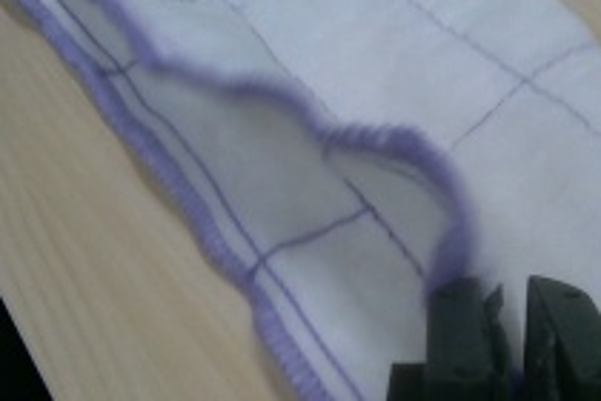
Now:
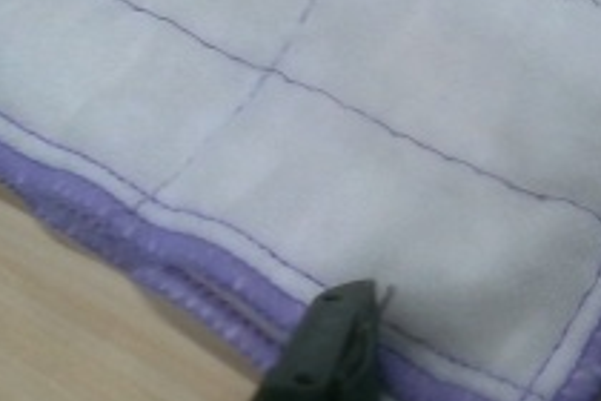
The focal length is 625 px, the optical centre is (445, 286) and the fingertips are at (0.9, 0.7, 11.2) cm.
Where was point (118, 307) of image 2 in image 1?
[227, 338]
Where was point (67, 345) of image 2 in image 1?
[180, 350]
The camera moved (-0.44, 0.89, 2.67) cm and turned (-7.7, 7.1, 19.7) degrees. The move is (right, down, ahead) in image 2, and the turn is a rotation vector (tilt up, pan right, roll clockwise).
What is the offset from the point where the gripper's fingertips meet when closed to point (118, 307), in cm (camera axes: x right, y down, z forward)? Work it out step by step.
Match in image 1: (227, 338)
Lens distortion: small
Without the rotation = (227, 338) rotated by (7.7, -7.1, -19.7) degrees = (158, 343)
Parallax in x = 158 - 118 = 40 px
Pixels from centre = 158 - 445 = -287 px
Depth = (focal length * move right - pixels from centre * move ahead) / parallax = (625 * (-0.44) - (-287) * 2.67) / 40 = (-275 - (-766.29)) / 40 = 491.29 / 40 = 12.3 cm
Right of the camera = (x - centre x) * depth / focal length = (118 - 445) * 12.3 / 625 = -6.4 cm
Down from the camera = (y - centre y) * depth / focal length = (307 - 286) * 12.3 / 625 = 0.4 cm
Offset = (right, down, depth) - fingertips = (-6.4, 0.4, 12.3) - (0.9, 0.7, 11.2) = (-7.3, -0.3, 1.1) cm
If I closed now, would that point be between the fingertips? no
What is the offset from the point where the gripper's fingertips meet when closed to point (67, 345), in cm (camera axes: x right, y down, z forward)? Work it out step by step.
Match in image 1: (180, 350)
Lens distortion: small
Without the rotation = (180, 350) rotated by (7.7, -7.1, -19.7) degrees = (115, 372)
Parallax in x = 115 - 67 = 48 px
Pixels from centre = 115 - 445 = -330 px
Depth = (focal length * move right - pixels from centre * move ahead) / parallax = (625 * (-0.44) - (-330) * 2.67) / 48 = (-275 - (-881.1)) / 48 = 606.1 / 48 = 12.6 cm
Right of the camera = (x - centre x) * depth / focal length = (67 - 445) * 12.6 / 625 = -7.6 cm
Down from the camera = (y - centre y) * depth / focal length = (345 - 286) * 12.6 / 625 = 1.2 cm
Offset = (right, down, depth) - fingertips = (-7.6, 1.2, 12.6) - (0.9, 0.7, 11.2) = (-8.5, 0.5, 1.4) cm
If I closed now, would that point be between the fingertips? no
